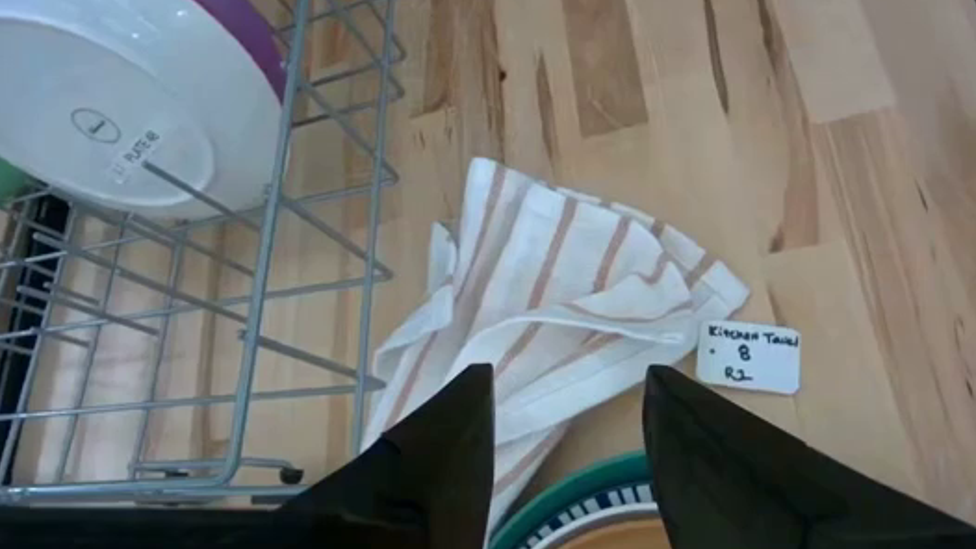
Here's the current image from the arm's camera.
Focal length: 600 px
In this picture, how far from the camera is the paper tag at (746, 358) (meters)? Approximately 0.312m.
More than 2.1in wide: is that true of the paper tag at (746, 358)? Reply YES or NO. NO.
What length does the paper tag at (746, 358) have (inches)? Approximately 2.0in.
